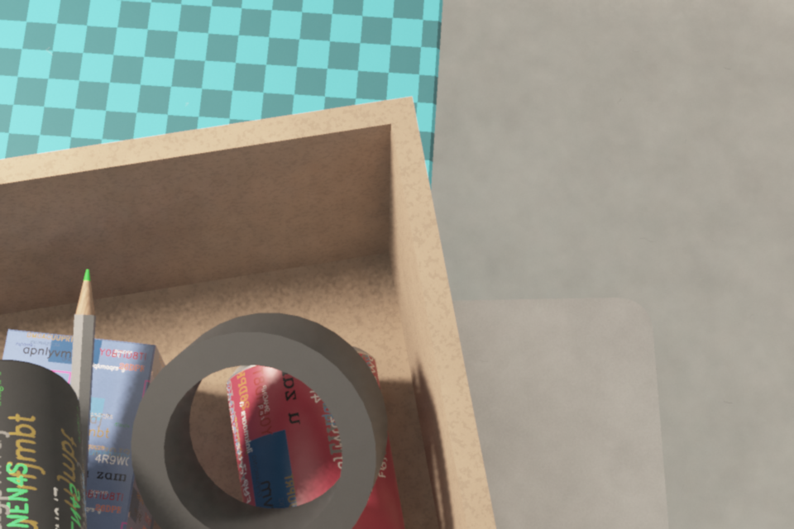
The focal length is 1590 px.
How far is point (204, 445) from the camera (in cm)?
80.6
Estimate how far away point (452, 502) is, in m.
0.68
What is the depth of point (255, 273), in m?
0.83
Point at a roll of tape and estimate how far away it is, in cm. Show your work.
Position in the image: (283, 350)
Edge pixels: (134, 420), (386, 420)
Size in the image = 386 - 134 = 252 px
True size ≈ 10.8 cm
Depth = focal length * true size / size in the image = 1590 * 10.8 / 252 = 68.1 cm
